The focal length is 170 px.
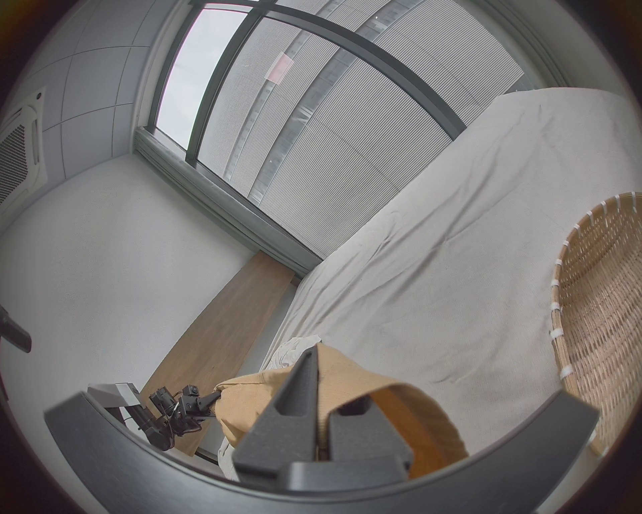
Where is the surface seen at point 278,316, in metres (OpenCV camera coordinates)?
(-0.334, 0.450, 1.290)

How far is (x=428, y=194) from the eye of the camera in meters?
0.60

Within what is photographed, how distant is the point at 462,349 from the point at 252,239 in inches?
58.47

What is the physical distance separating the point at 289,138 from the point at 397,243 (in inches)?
40.61

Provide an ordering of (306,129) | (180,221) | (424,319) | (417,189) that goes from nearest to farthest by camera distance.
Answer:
(424,319) → (417,189) → (306,129) → (180,221)

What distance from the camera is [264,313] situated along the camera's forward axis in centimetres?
118.5

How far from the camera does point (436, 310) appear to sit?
0.961 feet

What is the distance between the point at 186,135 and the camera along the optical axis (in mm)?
1207

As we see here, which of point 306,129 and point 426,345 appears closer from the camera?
point 426,345

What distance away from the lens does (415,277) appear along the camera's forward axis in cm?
40.4

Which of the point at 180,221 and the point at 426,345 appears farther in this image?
the point at 180,221

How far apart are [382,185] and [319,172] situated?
44.1cm

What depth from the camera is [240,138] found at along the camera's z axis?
3.707 ft

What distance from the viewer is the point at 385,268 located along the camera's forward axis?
0.56 metres

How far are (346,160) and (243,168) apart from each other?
0.84 m

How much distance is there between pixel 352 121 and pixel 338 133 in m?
0.12

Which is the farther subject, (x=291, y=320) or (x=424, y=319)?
(x=291, y=320)

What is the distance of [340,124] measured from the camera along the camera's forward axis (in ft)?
3.04

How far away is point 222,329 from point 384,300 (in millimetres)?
987

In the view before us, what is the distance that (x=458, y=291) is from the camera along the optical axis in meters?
0.27

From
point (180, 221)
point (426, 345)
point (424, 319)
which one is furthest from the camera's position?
point (180, 221)

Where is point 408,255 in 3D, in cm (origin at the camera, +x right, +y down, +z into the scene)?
(26.2, -0.7, 48.6)

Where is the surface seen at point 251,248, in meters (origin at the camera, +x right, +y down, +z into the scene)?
(-0.618, -0.090, 1.490)
